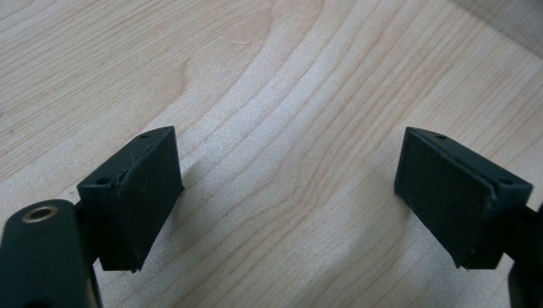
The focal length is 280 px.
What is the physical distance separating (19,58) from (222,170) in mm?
107

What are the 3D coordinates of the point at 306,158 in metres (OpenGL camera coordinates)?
(0.013, -0.002, -0.107)

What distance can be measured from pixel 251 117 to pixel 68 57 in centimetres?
8.8

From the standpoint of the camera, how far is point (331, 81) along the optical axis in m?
0.121

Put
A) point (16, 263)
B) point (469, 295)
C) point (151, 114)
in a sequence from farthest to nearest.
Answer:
point (151, 114) > point (469, 295) > point (16, 263)

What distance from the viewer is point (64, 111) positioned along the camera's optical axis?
11.3 cm

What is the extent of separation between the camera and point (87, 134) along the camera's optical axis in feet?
0.359

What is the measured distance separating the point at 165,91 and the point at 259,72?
0.041 m

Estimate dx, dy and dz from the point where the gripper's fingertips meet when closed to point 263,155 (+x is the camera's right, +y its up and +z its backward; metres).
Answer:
(-0.008, -0.005, 0.000)

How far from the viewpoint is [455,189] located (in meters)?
0.065

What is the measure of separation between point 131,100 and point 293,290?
97mm

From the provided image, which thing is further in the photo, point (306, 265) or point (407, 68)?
point (407, 68)

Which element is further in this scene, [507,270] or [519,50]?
[519,50]

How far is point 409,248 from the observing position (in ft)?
0.312

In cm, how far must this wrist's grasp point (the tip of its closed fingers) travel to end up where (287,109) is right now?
1.6

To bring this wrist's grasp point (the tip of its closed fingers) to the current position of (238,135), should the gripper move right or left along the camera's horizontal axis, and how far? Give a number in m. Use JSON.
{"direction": "left", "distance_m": 0.018}

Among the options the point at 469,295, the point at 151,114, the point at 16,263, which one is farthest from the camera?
the point at 151,114

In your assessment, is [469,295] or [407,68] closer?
[469,295]

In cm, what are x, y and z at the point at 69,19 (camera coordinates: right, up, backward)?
(-9.7, 6.4, -13.2)

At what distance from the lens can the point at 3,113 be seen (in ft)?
0.368

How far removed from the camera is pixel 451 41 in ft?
0.429

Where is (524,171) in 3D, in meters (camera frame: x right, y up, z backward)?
(0.097, -0.007, -0.106)

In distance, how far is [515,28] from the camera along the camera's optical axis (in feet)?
0.439

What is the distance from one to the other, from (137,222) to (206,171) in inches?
1.68

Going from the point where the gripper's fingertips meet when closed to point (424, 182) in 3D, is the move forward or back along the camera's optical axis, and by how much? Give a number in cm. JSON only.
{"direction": "back", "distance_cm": 3.1}

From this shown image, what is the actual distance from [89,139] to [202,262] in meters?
0.067

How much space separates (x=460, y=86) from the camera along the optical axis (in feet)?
0.397
